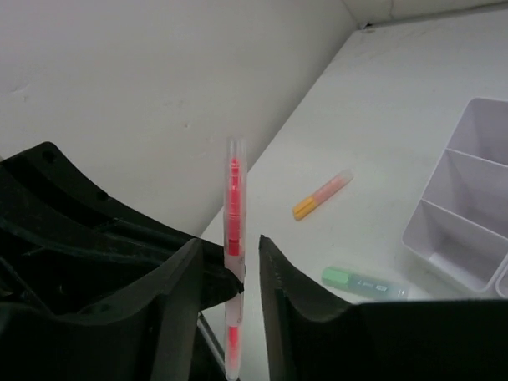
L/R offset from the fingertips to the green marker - right 16.0 centimetres
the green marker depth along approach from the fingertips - 10.5 centimetres
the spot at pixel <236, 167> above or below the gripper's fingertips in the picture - above
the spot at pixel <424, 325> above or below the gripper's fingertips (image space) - below
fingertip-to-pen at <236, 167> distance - 3.8 centimetres
